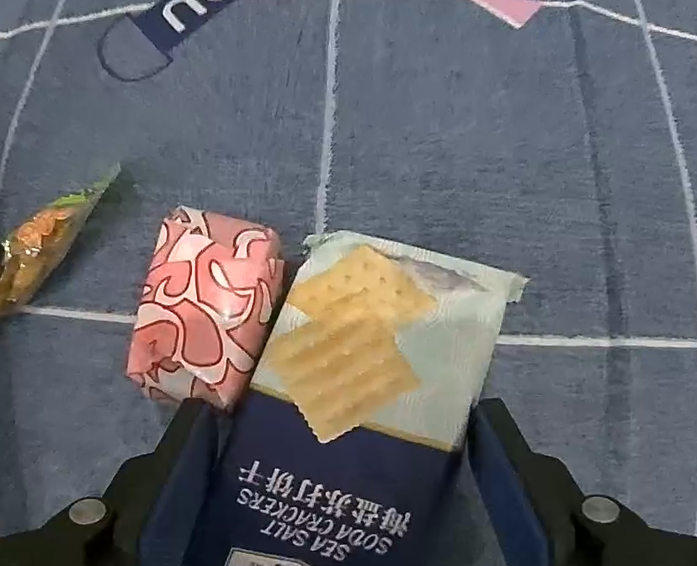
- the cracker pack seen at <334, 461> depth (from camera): 0.108 m.
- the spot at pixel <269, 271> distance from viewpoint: 0.127 m.
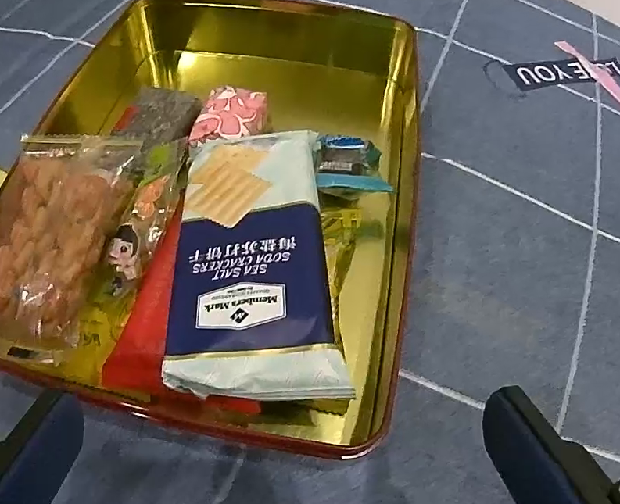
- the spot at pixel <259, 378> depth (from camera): 0.143 m.
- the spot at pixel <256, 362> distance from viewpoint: 0.144 m.
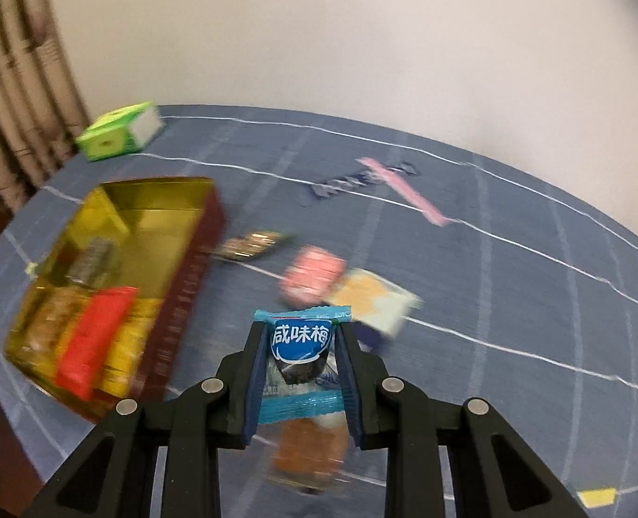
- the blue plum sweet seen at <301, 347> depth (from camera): 0.104 m.
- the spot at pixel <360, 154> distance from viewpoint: 0.354 m.
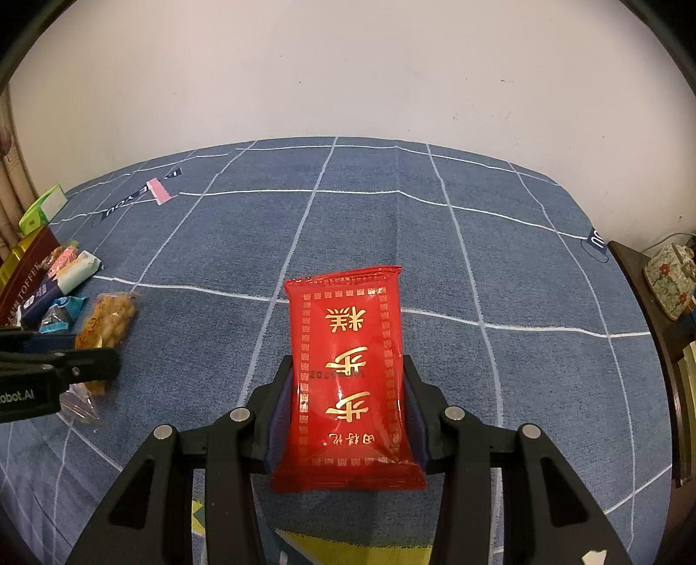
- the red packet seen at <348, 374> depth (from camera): 0.104 m.
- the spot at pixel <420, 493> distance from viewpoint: 0.088 m.
